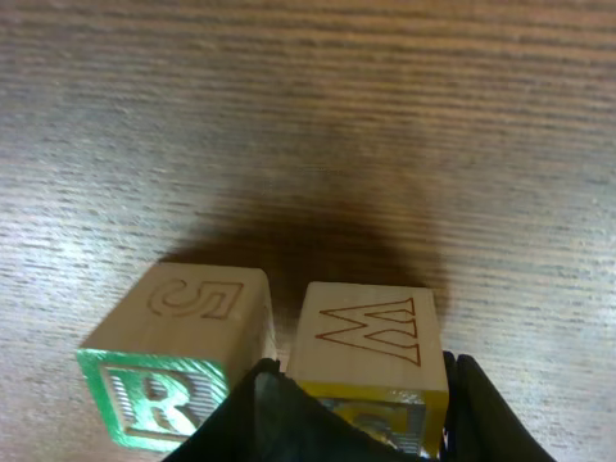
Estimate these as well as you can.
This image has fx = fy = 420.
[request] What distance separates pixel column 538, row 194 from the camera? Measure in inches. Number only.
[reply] 3.2
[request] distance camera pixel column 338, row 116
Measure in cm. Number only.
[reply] 8.2
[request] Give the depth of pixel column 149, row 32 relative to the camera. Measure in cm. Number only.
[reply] 8.1
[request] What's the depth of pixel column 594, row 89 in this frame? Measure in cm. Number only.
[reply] 7.1
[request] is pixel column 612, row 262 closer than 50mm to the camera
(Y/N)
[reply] N.
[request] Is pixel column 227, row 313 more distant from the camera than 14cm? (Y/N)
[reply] N.
